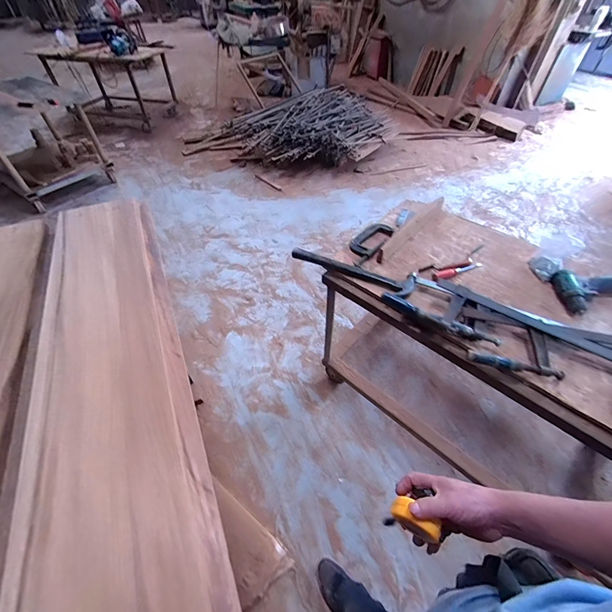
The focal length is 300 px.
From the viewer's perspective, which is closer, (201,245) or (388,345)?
(388,345)

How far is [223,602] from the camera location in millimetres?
434

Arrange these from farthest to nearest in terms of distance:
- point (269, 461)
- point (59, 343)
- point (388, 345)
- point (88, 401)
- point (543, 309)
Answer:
point (388, 345) → point (269, 461) → point (543, 309) → point (59, 343) → point (88, 401)

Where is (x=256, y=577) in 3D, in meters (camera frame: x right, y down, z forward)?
(-0.160, 0.871, 0.956)

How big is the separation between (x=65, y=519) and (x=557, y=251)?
4.409 ft

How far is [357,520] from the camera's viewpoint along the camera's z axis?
3.700ft

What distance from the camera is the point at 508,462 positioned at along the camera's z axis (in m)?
1.24

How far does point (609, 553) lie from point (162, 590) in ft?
1.86

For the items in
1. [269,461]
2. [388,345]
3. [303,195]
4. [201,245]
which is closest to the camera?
[269,461]

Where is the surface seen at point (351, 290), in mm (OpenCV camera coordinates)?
(146, -49, 950)

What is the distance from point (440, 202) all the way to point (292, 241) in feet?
4.06

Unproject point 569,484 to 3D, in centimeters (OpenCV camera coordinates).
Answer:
(103.6, 70.0, 117.2)

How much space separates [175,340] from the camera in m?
0.74

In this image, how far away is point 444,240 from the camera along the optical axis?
3.532 ft

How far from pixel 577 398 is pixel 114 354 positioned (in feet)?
3.48

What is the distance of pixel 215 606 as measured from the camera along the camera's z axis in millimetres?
428

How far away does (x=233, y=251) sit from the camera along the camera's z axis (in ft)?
7.15

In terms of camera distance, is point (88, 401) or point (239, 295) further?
point (239, 295)

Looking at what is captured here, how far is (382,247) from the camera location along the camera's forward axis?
102.5 centimetres

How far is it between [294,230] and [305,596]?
2028 mm

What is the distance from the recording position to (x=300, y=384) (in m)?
1.49

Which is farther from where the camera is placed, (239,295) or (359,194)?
(359,194)

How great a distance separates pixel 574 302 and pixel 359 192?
2077 millimetres
